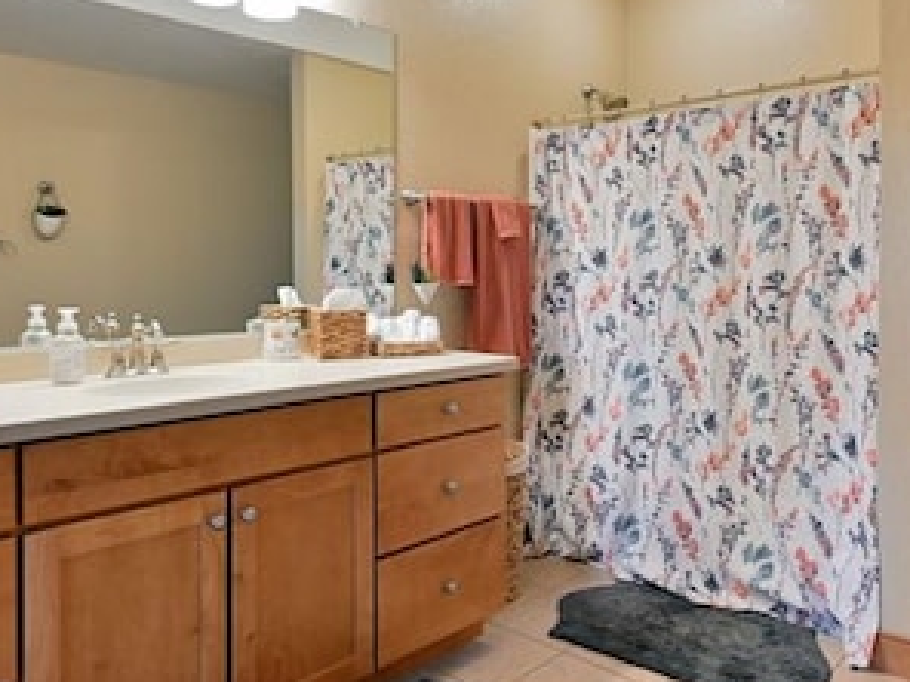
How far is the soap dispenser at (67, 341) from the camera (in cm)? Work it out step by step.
Opposite edges: (67, 306), (67, 385)
Real size ≈ 18.5 cm
Size in pixels = 385 - 306 = 79 px
Focal length ≈ 810 px
Distance = focal length × real size / size in pixels = 810 × 18.5 / 79 = 189.7 cm
